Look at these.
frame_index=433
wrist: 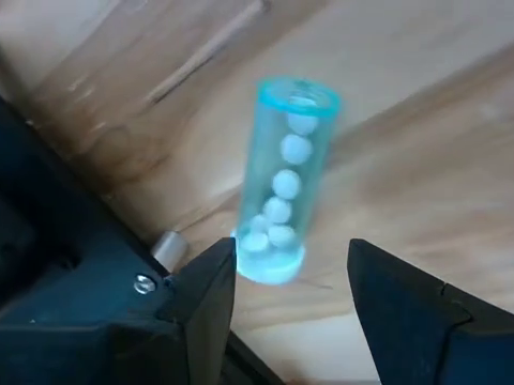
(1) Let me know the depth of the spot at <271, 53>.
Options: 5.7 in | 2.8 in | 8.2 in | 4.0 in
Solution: 4.0 in
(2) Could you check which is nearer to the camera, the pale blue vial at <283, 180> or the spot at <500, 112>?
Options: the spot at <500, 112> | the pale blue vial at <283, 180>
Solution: the spot at <500, 112>
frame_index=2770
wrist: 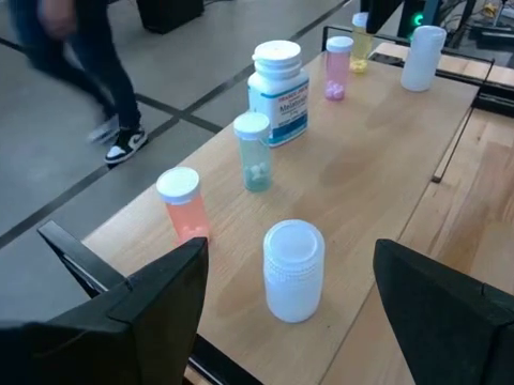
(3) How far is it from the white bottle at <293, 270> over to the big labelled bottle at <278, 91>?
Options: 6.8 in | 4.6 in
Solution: 6.8 in
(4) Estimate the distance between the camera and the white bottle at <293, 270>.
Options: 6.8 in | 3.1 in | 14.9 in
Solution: 6.8 in
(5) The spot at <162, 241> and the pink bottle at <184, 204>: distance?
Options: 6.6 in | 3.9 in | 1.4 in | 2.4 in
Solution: 2.4 in
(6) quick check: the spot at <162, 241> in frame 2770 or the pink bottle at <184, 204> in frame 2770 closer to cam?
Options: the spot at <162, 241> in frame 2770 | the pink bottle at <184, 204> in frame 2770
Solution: the pink bottle at <184, 204> in frame 2770
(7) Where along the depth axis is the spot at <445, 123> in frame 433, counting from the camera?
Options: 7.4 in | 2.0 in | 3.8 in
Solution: 3.8 in
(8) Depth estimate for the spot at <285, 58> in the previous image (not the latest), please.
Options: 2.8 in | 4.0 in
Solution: 4.0 in
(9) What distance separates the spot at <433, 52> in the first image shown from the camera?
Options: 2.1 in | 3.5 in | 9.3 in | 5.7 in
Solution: 3.5 in
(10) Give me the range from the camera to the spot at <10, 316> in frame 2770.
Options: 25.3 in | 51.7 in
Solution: 51.7 in
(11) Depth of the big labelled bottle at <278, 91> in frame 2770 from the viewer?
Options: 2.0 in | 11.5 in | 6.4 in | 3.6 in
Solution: 11.5 in
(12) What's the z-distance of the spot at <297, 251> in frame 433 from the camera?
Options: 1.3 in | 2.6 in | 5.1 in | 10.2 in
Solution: 5.1 in
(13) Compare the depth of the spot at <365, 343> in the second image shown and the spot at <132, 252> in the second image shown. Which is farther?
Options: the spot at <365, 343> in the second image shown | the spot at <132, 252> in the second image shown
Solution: the spot at <365, 343> in the second image shown
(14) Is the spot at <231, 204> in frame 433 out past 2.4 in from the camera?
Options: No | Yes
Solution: Yes
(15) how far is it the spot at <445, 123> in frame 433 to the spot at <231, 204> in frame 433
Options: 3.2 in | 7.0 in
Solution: 3.2 in
